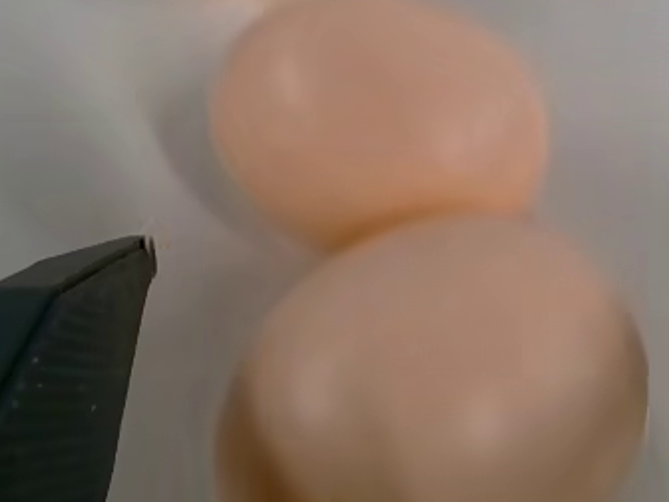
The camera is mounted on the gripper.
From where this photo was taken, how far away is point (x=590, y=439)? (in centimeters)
8.6 cm
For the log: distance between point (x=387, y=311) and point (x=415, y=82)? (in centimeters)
3.8 cm
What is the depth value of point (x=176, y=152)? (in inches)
5.5 in
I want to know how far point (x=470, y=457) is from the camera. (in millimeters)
79 mm
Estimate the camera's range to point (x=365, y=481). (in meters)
0.080 m
